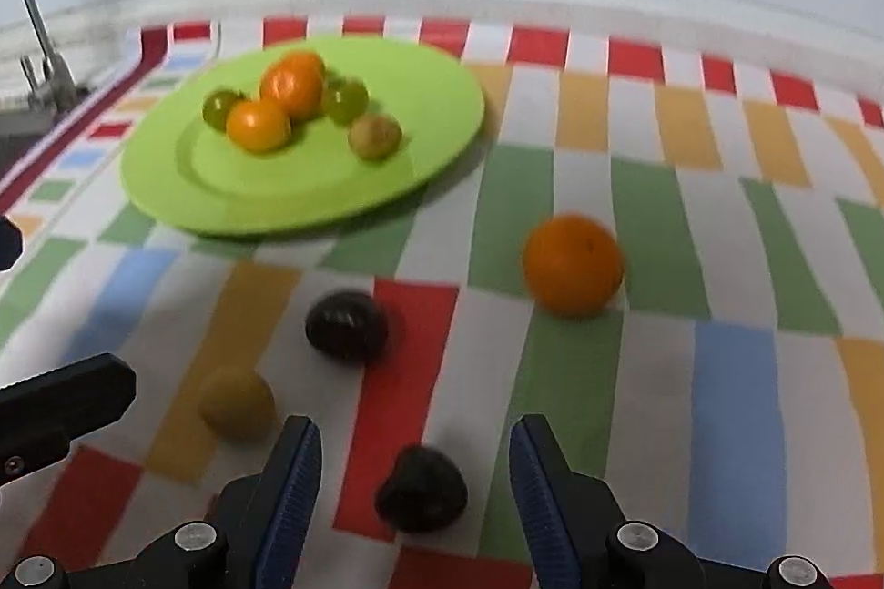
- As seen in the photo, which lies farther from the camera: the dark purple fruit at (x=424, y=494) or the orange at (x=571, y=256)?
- the orange
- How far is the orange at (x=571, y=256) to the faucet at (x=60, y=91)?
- about 18.6 inches
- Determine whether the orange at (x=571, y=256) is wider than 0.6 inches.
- yep
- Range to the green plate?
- about 11.7 inches
